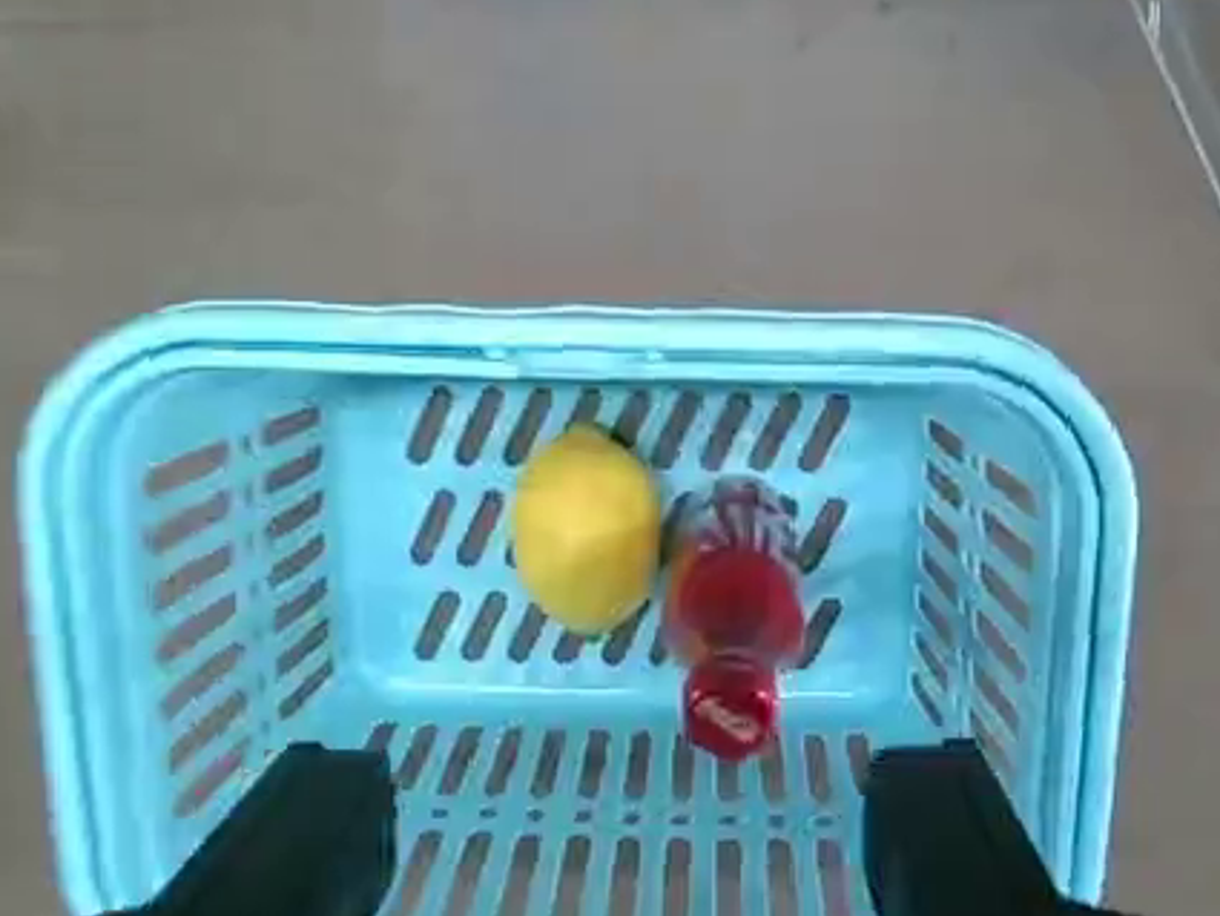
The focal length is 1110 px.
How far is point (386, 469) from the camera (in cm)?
49.8
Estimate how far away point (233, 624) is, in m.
0.410
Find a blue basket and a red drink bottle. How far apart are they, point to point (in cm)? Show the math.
Blue basket: pixel (561, 325), depth ≈ 30.9 cm
Red drink bottle: pixel (730, 592), depth ≈ 37.9 cm
Gap in the image plane ≈ 9.8 cm
Depth gap = 37.9 - 30.9 = 7.0 cm
Distance = sqrt(gap in the image plane^2 + depth gap^2) = sqrt(9.8^2 + 7.0^2) = 12.0 cm
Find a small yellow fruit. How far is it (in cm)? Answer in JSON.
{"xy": [589, 529], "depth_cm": 44.5}
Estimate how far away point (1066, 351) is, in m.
0.487
